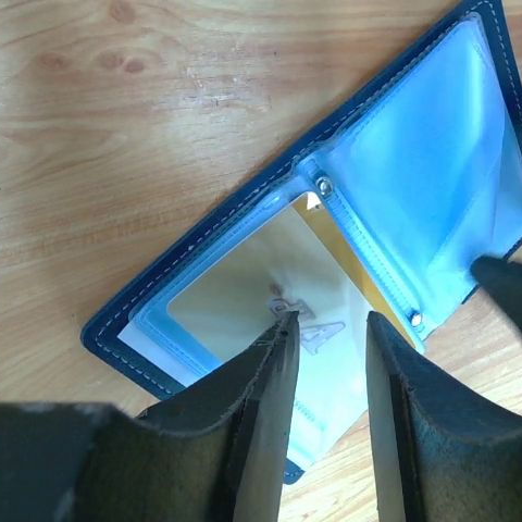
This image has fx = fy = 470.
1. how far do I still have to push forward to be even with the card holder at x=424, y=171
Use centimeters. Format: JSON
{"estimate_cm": 4.2}
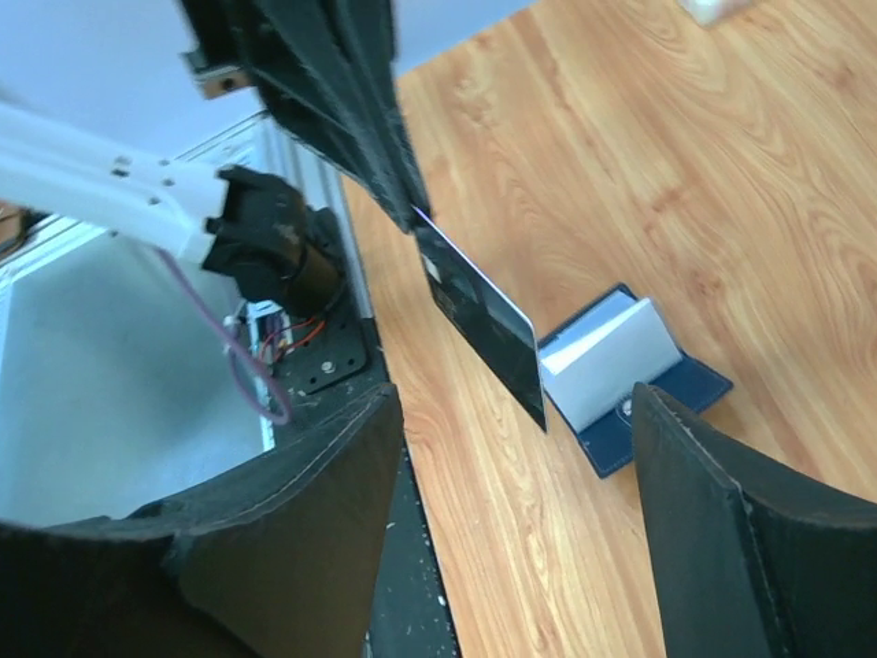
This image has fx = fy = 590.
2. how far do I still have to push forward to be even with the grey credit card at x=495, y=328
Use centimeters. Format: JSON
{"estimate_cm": 3.8}
